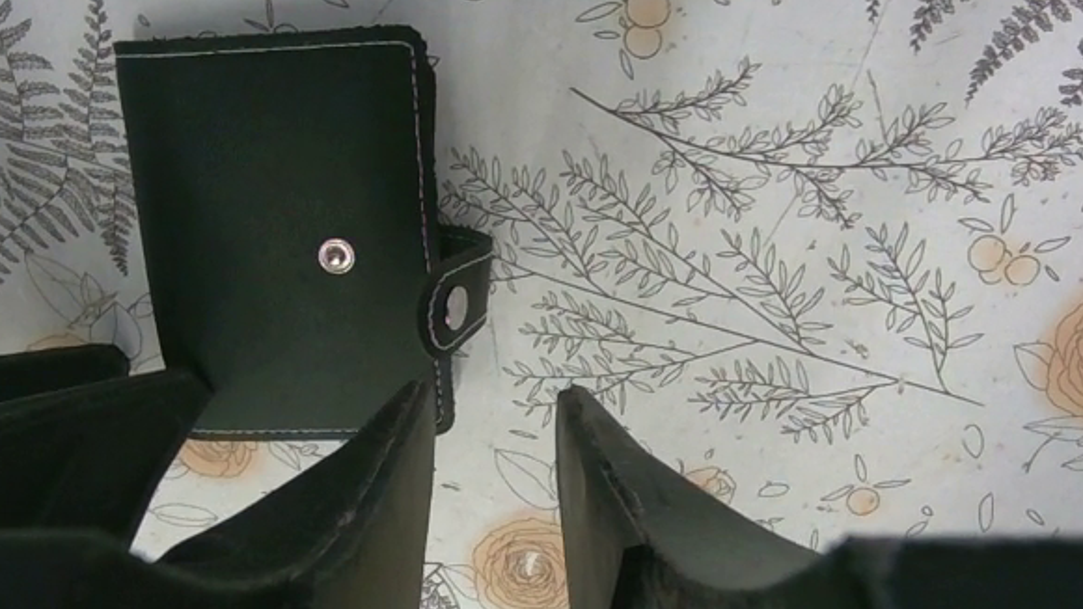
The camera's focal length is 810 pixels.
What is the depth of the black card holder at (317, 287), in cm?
20.5
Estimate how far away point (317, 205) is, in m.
0.191
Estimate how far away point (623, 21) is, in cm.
18.7
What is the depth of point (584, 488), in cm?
10.7
